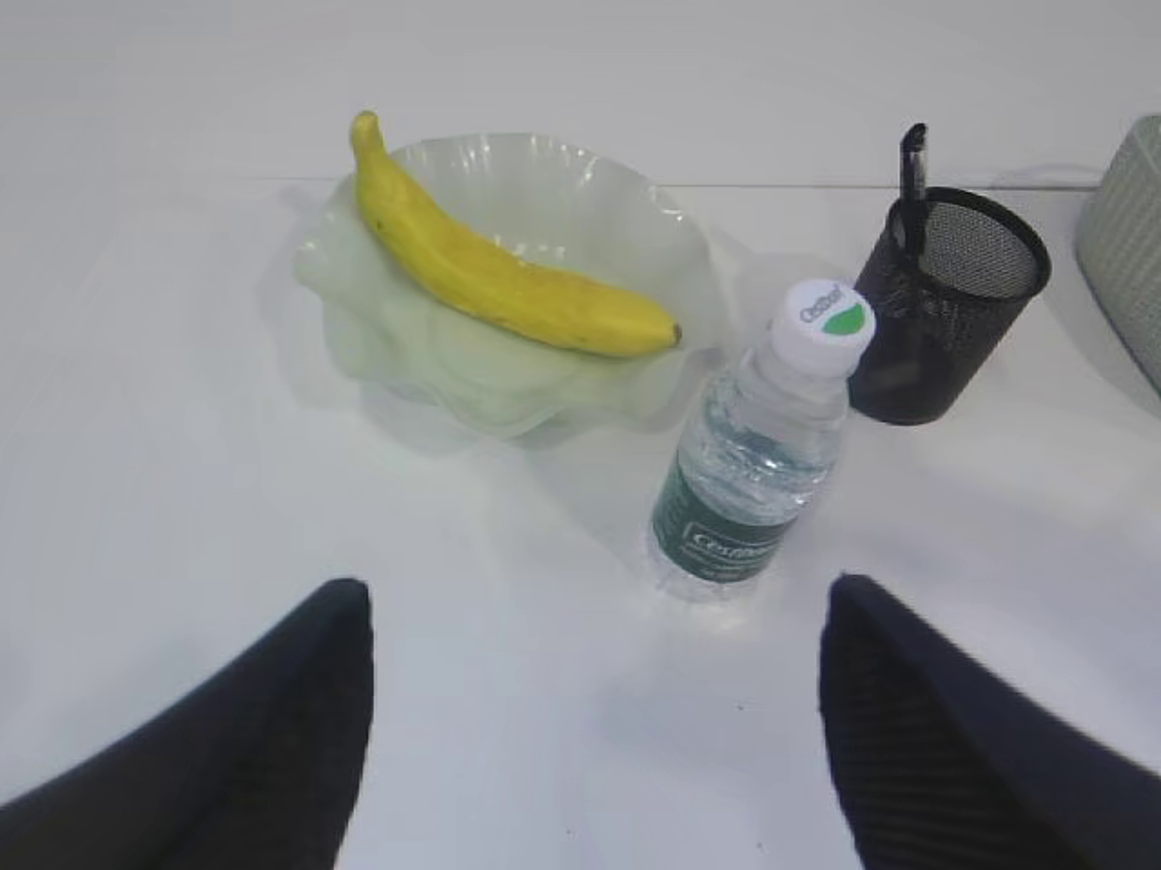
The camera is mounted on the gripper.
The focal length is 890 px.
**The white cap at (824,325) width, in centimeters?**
3.0 cm

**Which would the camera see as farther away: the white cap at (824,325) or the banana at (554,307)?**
The banana

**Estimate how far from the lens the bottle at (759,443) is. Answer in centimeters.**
33.0 cm

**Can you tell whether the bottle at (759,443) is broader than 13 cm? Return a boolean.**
False

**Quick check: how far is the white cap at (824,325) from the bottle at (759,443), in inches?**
2.2 in

